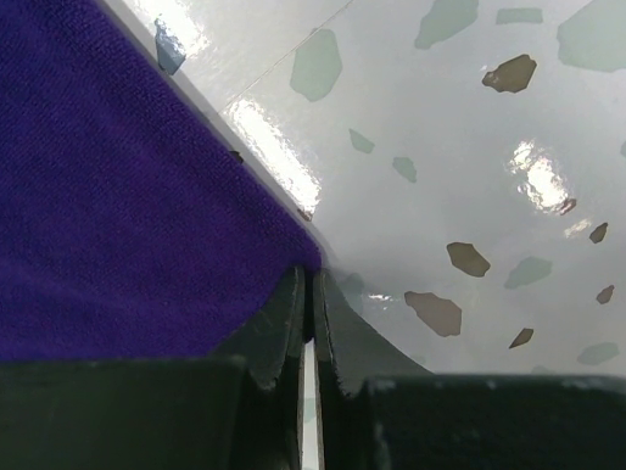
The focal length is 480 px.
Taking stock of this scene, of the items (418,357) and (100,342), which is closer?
(418,357)

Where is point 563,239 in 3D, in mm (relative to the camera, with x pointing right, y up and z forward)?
(70, -1, 132)

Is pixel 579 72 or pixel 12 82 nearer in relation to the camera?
pixel 579 72

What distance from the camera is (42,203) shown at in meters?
0.156

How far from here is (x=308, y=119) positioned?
0.133 metres

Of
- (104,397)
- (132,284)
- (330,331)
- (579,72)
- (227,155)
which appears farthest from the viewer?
(132,284)

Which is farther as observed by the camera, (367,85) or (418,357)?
(418,357)

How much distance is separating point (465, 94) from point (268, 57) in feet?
0.175

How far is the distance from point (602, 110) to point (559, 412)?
0.364ft

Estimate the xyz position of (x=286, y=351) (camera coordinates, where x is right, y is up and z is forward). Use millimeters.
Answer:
(-5, -20, 84)

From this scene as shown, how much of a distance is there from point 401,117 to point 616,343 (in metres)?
0.093

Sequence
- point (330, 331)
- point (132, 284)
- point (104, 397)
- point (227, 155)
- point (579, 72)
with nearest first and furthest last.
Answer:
point (104, 397) < point (330, 331) < point (579, 72) < point (227, 155) < point (132, 284)

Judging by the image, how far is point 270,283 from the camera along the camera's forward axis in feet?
0.509

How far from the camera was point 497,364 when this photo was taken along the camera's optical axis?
15.2cm

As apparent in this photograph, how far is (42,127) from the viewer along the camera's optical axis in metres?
0.146

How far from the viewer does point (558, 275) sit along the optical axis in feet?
0.449

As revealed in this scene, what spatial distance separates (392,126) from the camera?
0.424ft

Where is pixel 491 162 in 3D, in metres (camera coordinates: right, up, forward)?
(0.048, 0.020, 0.128)

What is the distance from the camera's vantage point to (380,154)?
13.3cm

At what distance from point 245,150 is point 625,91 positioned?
0.329ft

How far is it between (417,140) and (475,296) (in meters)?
0.051

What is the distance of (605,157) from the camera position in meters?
0.122

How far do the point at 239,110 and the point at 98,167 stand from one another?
0.163ft
